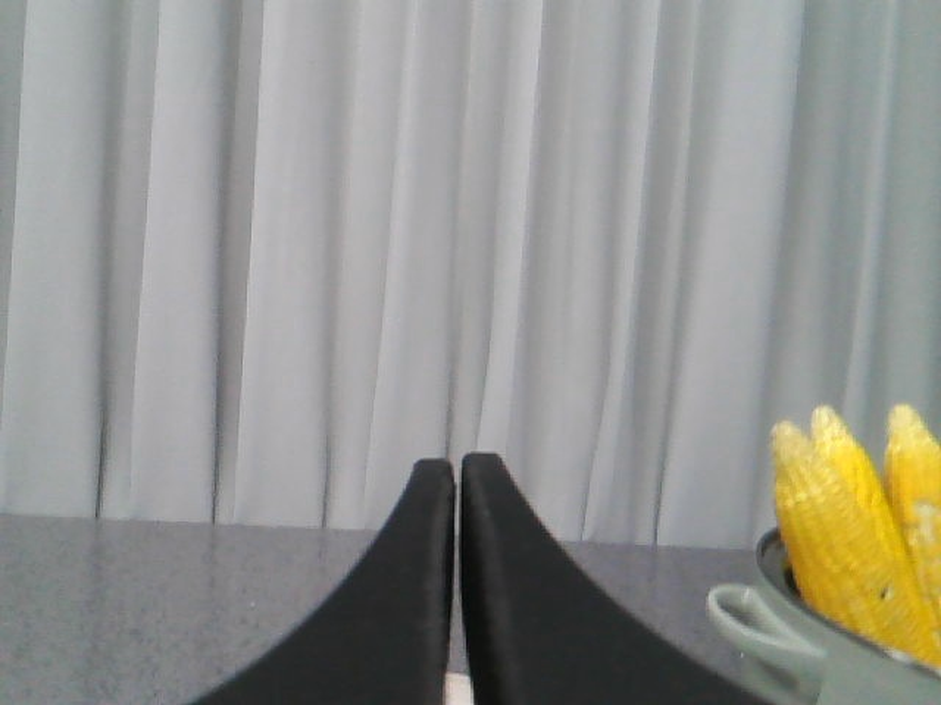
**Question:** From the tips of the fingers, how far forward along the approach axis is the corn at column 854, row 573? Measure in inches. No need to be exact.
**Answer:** 8in

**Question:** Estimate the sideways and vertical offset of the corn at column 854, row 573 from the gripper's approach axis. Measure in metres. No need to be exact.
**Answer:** Right 0.21m, down 0.18m

